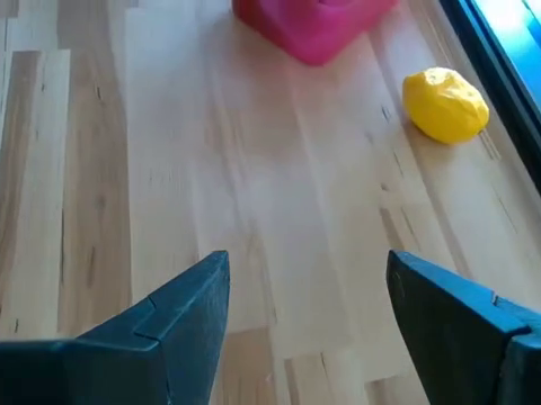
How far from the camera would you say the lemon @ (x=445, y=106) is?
0.272 meters.
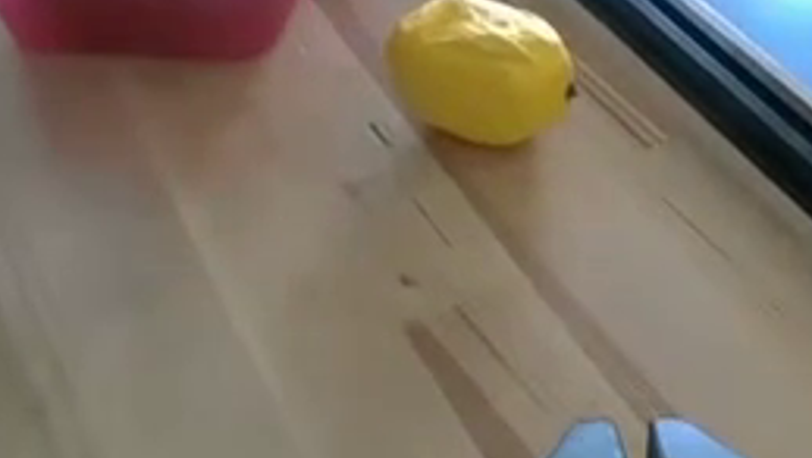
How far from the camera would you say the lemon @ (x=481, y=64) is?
0.338 meters.
